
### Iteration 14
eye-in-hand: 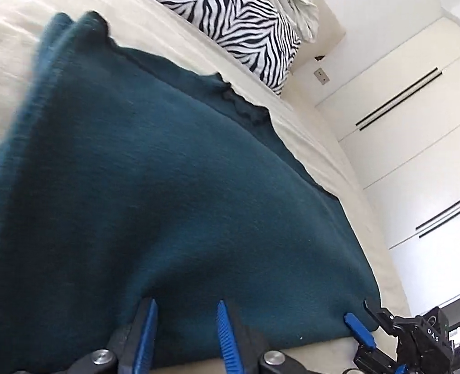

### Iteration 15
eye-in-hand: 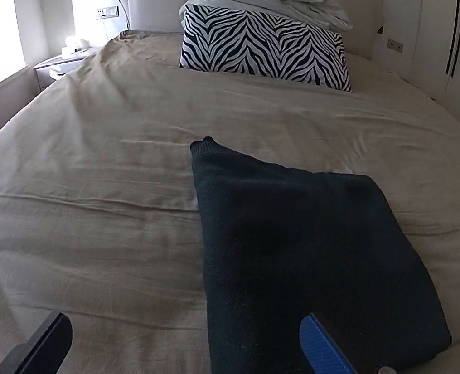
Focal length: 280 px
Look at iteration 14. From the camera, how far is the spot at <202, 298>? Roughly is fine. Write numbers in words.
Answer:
One hundred thirty-seven millimetres
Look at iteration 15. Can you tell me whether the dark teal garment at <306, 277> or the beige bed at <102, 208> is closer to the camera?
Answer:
The dark teal garment
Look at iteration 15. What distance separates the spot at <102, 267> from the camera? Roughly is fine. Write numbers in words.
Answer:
Two hundred thirty-nine millimetres
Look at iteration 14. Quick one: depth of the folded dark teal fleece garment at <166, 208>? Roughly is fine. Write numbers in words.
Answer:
One hundred forty-four millimetres
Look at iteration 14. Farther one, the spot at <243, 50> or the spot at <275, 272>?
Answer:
The spot at <243, 50>
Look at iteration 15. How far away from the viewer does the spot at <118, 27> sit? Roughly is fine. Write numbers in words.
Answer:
One thousand seven hundred millimetres
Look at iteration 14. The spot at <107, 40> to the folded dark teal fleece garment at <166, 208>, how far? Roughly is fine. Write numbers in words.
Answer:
One hundred sixty-two millimetres
